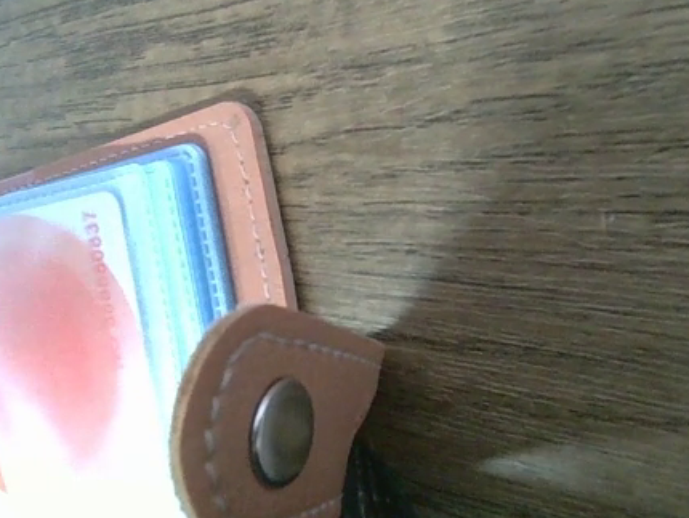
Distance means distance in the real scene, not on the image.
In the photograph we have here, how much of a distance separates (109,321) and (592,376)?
0.236 feet

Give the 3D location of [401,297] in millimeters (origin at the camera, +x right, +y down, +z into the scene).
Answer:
(8, 5, 87)

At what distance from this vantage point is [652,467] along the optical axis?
0.241 ft

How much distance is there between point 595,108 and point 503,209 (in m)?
0.01

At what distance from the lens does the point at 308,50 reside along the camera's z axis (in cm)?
8.7

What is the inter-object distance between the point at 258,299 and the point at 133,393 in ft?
0.09

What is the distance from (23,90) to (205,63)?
52 millimetres

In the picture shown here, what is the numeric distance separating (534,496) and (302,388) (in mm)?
39

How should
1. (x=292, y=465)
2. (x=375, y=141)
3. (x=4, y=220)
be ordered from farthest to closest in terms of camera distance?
1. (x=4, y=220)
2. (x=375, y=141)
3. (x=292, y=465)

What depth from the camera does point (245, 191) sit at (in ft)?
0.31

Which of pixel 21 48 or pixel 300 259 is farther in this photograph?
pixel 21 48

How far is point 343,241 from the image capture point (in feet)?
0.30

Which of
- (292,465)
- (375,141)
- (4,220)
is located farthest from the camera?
(4,220)

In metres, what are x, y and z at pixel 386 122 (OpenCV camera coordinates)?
(0.006, -0.018, 0.082)

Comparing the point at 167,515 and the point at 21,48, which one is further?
the point at 21,48

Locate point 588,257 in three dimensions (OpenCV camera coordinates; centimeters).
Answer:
(2.8, 0.0, 7.2)

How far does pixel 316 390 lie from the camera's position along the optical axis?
0.223 ft

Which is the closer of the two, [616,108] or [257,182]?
[616,108]

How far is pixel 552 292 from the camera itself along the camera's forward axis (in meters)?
0.07

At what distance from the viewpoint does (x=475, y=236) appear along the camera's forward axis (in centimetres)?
7.9

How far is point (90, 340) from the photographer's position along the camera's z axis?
0.10m

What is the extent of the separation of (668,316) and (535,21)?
0.117 ft

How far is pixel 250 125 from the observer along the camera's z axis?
0.09 metres
